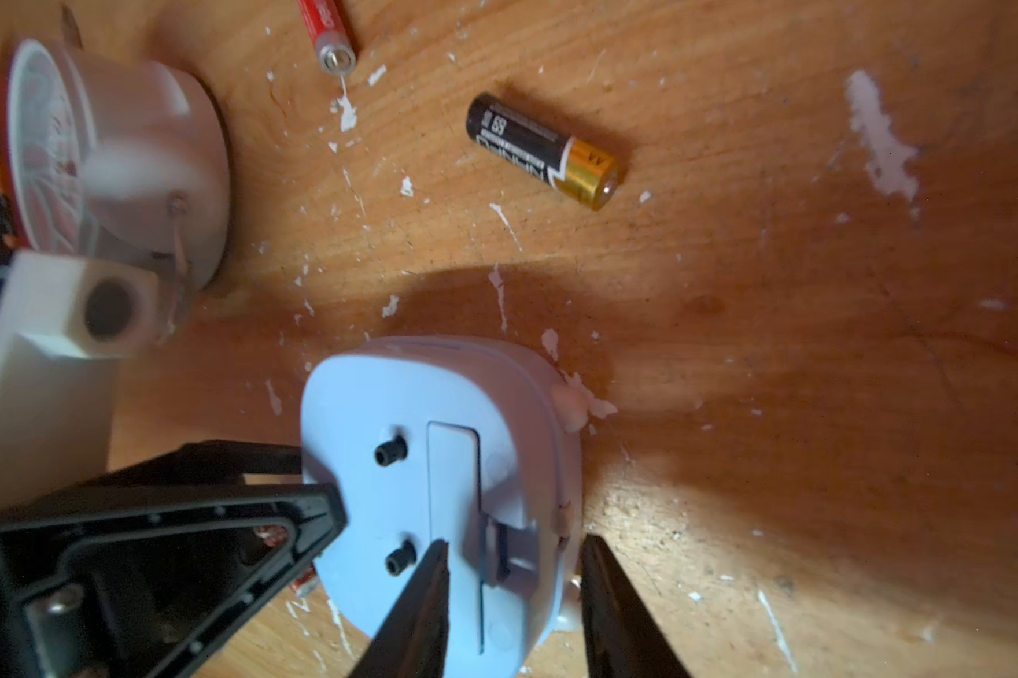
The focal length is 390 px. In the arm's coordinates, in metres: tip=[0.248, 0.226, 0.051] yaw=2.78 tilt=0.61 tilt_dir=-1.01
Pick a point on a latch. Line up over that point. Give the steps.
Latch: pixel (505, 550)
Spot straight below the gripper: (525, 555)
Gap right in the picture ≈ -0.005 m
Gap up in the picture ≈ 0.000 m
Picture right, in the arm's axes = (cos(yaw), sin(yaw)) = (cos(2.78), sin(2.78)) = (-0.935, 0.354)
Picture up, in the arm's axes = (-sin(yaw), cos(yaw)) = (-0.354, -0.935)
Move = gap right × picture right + gap up × picture up = -0.005 × (-0.935, 0.354) + 0.000 × (-0.354, -0.935) = (0.005, -0.002) m
Target = tip + move = (0.248, 0.226) + (0.005, -0.002) = (0.253, 0.224) m
Length of the move = √(0.005² + (-0.002)²) = 0.005 m
Already lined up (within 0.02 m)? 0.005 < 0.02, so yes
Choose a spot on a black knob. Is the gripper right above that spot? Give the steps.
Black knob: pixel (400, 563)
Spot straight below the gripper: (525, 555)
Gap right in the picture ≈ -0.034 m
Gap up in the picture ≈ -0.009 m
Picture right, in the arm's axes = (cos(yaw), sin(yaw)) = (cos(2.78), sin(2.78)) = (-0.935, 0.354)
Picture up, in the arm's axes = (-sin(yaw), cos(yaw)) = (-0.354, -0.935)
Move = gap right × picture right + gap up × picture up = -0.034 × (-0.935, 0.354) + (-0.009) × (-0.354, -0.935) = (0.035, -0.004) m
Target = tip + move = (0.248, 0.226) + (0.035, -0.004) = (0.283, 0.222) m
Length of the move = √(0.035² + (-0.004)²) = 0.035 m
Lined up (within 0.02 m)? 0.035 ≥ 0.02, so no
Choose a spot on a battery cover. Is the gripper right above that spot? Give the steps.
Battery cover: pixel (453, 474)
Spot straight below the gripper: (525, 555)
Gap right in the picture ≈ -0.019 m
Gap up in the picture ≈ 0.017 m
Picture right, in the arm's axes = (cos(yaw), sin(yaw)) = (cos(2.78), sin(2.78)) = (-0.935, 0.354)
Picture up, in the arm's axes = (-sin(yaw), cos(yaw)) = (-0.354, -0.935)
Move = gap right × picture right + gap up × picture up = -0.019 × (-0.935, 0.354) + 0.017 × (-0.354, -0.935) = (0.012, -0.023) m
Target = tip + move = (0.248, 0.226) + (0.012, -0.023) = (0.260, 0.203) m
Length of the move = √(0.012² + (-0.023)²) = 0.026 m
Lined up (within 0.02 m)? 0.026 ≥ 0.02, so no
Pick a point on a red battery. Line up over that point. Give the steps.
Red battery: pixel (329, 30)
Spot straight below the gripper: (525, 555)
Gap right in the picture ≈ -0.097 m
Gap up in the picture ≈ 0.152 m
Picture right, in the arm's axes = (cos(yaw), sin(yaw)) = (cos(2.78), sin(2.78)) = (-0.935, 0.354)
Picture up, in the arm's axes = (-sin(yaw), cos(yaw)) = (-0.354, -0.935)
Move = gap right × picture right + gap up × picture up = -0.097 × (-0.935, 0.354) + 0.152 × (-0.354, -0.935) = (0.037, -0.176) m
Target = tip + move = (0.248, 0.226) + (0.037, -0.176) = (0.285, 0.050) m
Length of the move = √(0.037² + (-0.176)²) = 0.180 m
Already lined up (within 0.02 m)? 0.180 ≥ 0.02, so no
